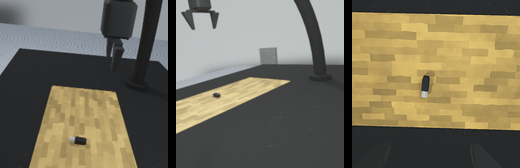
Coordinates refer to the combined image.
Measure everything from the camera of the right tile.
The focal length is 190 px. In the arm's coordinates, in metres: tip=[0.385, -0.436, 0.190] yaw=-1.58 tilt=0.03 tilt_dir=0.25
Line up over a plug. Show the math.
Plug: at (425, 86)
Where the gripper would land: (439, 66)
Error right in the image: about -0.028 m
Error up in the image: about -0.036 m
Image right, in the arm's axes = (cos(yaw), sin(yaw)) = (cos(-1.58), sin(-1.58)) = (-0.009, -1.000)
Image up, in the arm's axes = (-sin(yaw), cos(yaw)) = (1.000, -0.009)
Move = error right * image right + error up * image up = -0.028 * (-0.009, -1.000) + (-0.036) * (1.000, -0.009) = (-0.036, 0.028) m
New position = tip + move = (0.385, -0.436) + (-0.036, 0.028) = (0.349, -0.408) m
Distance to move = sqrt((-0.036)^2 + 0.028^2) = 0.046 m
Already lined up (within 0.02 m)? 0.046 >= 0.02, so no
